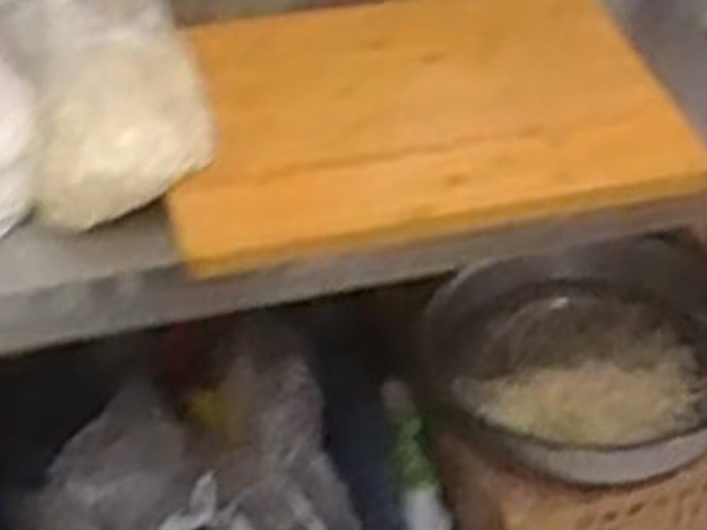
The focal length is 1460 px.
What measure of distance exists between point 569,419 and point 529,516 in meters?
0.104

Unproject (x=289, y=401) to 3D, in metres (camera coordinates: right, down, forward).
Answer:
(-0.066, 0.141, 1.528)

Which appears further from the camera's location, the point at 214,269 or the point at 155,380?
the point at 155,380

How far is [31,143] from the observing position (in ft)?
3.517

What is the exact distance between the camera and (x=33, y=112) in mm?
1099

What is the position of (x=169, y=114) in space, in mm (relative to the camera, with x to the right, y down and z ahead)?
(-132, -109, 1080)

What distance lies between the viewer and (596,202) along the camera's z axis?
1.084 meters

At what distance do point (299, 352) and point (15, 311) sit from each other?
511mm

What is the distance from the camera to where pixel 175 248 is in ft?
3.431

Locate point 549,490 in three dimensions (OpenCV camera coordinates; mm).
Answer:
(187, 215, 1382)

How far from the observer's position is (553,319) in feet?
5.053

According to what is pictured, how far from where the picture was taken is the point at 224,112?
1344 millimetres

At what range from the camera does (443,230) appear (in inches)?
41.94

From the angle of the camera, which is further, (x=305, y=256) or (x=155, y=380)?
(x=155, y=380)

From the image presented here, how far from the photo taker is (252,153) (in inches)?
53.12

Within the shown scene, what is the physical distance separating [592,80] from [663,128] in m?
0.074

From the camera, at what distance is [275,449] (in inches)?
60.24

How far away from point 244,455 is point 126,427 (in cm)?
13.5

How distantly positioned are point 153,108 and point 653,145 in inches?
15.85

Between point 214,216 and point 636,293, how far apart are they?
706 millimetres

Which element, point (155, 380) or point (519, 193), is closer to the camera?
point (519, 193)
